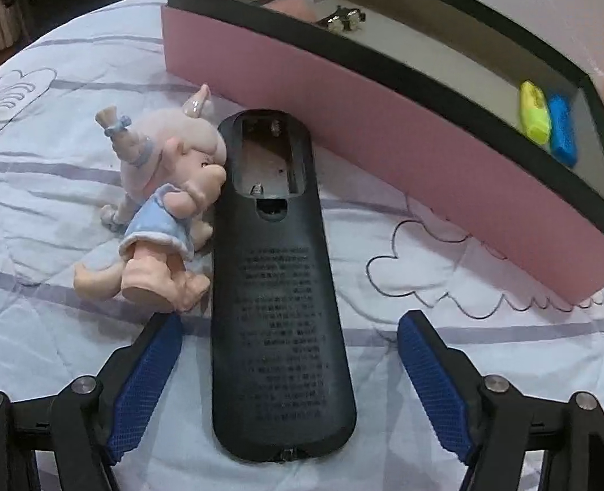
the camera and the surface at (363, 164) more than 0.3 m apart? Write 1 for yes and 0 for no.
0
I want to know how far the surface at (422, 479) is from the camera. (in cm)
The surface at (422, 479) lies at roughly 9.5 cm from the camera.
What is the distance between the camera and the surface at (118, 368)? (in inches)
The estimated depth of the surface at (118, 368) from the camera is 3.1 in.
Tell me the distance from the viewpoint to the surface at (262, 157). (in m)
From where the picture was taken, the surface at (262, 157) is about 0.147 m away.
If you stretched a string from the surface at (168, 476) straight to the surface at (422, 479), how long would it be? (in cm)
Going straight from the surface at (168, 476) to the surface at (422, 479) covers 8.3 cm.
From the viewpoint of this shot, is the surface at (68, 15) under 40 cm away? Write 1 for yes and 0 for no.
0
